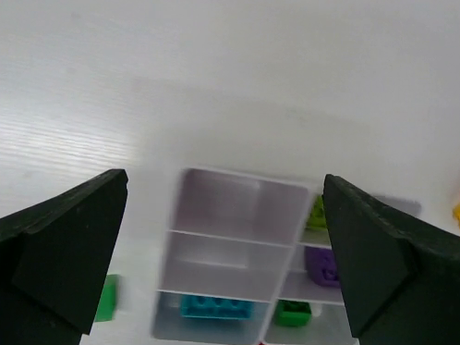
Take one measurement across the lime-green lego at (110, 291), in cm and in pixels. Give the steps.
Physical size ≈ 4.3 cm
Edge pixels: (103, 321), (115, 275)
Size in the image = √((115 − 103)² + (321 − 275)²) = 48 px
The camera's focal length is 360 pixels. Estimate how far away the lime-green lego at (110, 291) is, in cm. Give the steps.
Depth = focal length × physical size / size in the image = 360 × 4.3 / 48 = 32.2 cm
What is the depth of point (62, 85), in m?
0.351
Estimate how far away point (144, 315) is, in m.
0.357
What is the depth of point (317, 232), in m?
0.345
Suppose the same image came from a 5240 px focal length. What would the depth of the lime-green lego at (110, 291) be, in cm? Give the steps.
Depth = focal length × physical size / size in the image = 5240 × 4.3 / 48 = 469.4 cm
